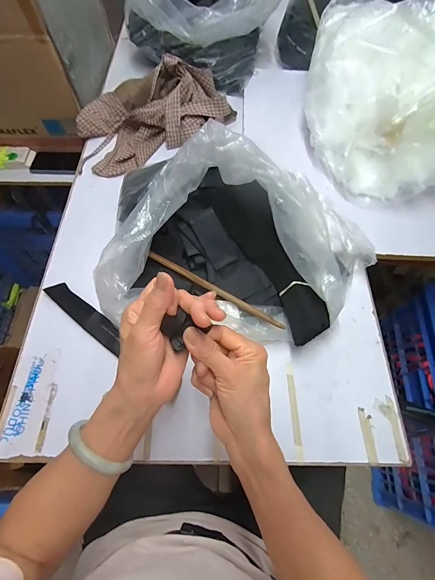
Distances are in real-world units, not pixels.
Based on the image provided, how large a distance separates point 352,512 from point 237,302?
104.2cm

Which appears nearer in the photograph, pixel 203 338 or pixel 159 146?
pixel 203 338

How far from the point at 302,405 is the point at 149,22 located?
93.7 centimetres

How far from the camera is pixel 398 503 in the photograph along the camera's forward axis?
0.91 metres

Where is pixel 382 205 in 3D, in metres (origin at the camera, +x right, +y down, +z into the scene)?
(0.333, -0.171, 0.598)

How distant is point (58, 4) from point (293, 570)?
1.01 m

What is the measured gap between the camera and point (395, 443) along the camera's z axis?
43.7 centimetres

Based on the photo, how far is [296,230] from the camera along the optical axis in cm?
46.1

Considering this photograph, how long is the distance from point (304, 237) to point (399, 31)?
43.7 cm

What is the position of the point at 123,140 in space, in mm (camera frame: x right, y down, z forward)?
(-229, -363, 722)

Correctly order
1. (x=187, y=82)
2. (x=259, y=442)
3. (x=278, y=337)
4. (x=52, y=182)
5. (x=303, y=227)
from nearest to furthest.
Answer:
(x=259, y=442)
(x=303, y=227)
(x=278, y=337)
(x=187, y=82)
(x=52, y=182)

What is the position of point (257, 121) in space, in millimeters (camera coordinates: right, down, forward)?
(101, -426, 750)

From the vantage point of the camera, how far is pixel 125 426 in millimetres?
270

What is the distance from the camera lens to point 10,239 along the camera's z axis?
3.784 feet

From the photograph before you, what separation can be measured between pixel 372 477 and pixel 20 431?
1.14 m

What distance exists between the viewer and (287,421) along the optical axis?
0.46 m

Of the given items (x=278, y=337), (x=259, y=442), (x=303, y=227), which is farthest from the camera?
(x=278, y=337)

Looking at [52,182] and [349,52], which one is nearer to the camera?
[349,52]

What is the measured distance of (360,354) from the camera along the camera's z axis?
49.3 cm

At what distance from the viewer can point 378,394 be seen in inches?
18.33

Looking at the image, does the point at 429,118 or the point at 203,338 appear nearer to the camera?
the point at 203,338

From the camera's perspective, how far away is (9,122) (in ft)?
2.60

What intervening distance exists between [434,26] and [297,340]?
597 mm
